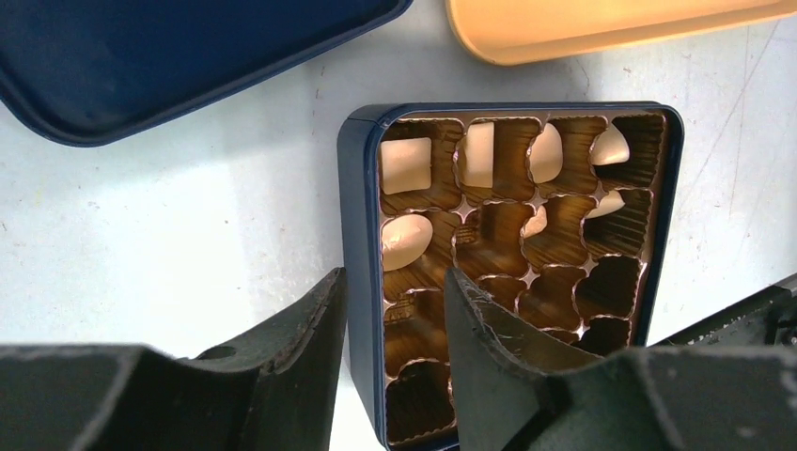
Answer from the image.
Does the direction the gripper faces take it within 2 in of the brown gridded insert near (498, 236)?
No.
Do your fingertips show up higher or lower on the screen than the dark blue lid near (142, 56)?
Lower.
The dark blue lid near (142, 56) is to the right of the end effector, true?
No.
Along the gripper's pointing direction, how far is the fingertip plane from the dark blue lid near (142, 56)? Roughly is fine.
3 in.
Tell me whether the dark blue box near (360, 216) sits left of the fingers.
Yes.
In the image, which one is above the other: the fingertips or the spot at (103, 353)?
The fingertips.
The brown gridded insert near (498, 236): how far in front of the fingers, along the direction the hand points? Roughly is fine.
3 in.
